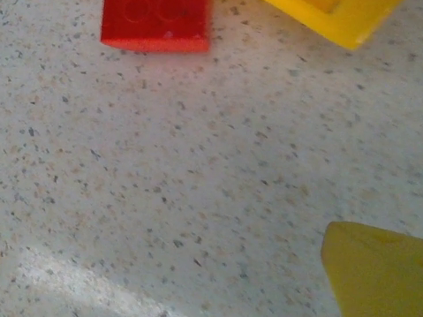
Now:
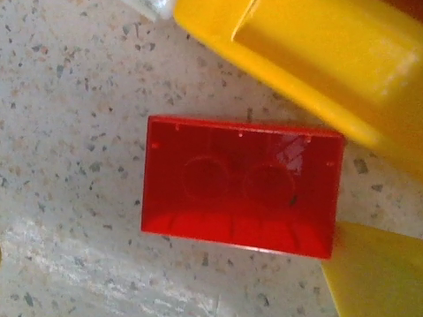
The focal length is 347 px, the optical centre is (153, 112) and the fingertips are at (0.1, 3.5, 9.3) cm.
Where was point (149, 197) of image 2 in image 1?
[107, 22]
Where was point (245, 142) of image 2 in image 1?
out of view
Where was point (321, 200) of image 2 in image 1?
[197, 9]
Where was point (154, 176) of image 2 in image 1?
[109, 10]
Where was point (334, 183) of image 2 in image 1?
out of view
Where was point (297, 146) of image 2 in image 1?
out of view
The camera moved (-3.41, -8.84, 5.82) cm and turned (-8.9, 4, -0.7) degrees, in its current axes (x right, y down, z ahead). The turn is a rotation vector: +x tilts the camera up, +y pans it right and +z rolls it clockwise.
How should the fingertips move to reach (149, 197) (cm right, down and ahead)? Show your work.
In image 1: (107, 22)
Lens distortion: small
With the camera's turn undone = (107, 22) rotated by (8.9, -4, 0.7) degrees = (80, -41)
Disparity in y = -41 - 197 = -238 px
Pixels from centre = -41 - 112 = -153 px
Depth = (focal length · move down - pixels from centre · move ahead) / disparity = (347 · (-8.84) - (-153) · 5.82) / (-238) = (-3067.48 - (-890.46)) / (-238) = -2177.02 / (-238) = 9.1 cm
Right of the camera = (x - centre x) · depth / focal length = (149 - 153) · 9.1 / 347 = -0.1 cm
Down from the camera = (y - centre y) · depth / focal length = (197 - 112) · 9.1 / 347 = 2.2 cm
From the fingertips = (right, down, depth) - fingertips = (-0.1, 2.2, 9.1) - (0.1, 3.5, 9.3) = (-0.2, -1.3, -0.2) cm
Between the fingers? maybe
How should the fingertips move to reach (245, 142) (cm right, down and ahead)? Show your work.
In image 1: out of view, so can't triangulate
Depth by eye ≈ 8.7 cm
Right of the camera = (x - centre x) · depth / focal length = (245 - 153) · 8.7 / 347 = 2.3 cm
Down from the camera = (y - centre y) · depth / focal length = (142 - 112) · 8.7 / 347 = 0.8 cm
From the fingertips = (right, down, depth) - fingertips = (2.3, 0.8, 8.7) - (0.1, 3.5, 9.3) = (2.2, -2.7, -0.6) cm
Between the fingers? no
